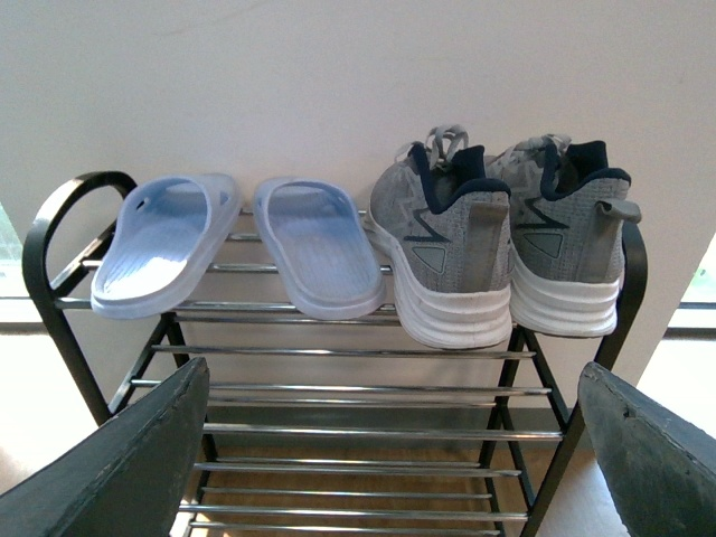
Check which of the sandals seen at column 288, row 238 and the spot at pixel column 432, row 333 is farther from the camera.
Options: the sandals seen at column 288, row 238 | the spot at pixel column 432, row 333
the sandals seen at column 288, row 238
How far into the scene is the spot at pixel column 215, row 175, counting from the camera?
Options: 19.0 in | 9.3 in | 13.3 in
19.0 in
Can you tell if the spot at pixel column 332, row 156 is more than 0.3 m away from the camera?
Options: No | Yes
Yes
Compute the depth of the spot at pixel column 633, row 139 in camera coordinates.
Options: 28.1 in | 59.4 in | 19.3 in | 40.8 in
19.3 in
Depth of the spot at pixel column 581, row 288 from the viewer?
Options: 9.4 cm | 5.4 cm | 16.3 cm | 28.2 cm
28.2 cm
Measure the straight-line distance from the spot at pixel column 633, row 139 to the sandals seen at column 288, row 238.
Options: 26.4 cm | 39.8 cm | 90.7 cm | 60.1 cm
39.8 cm
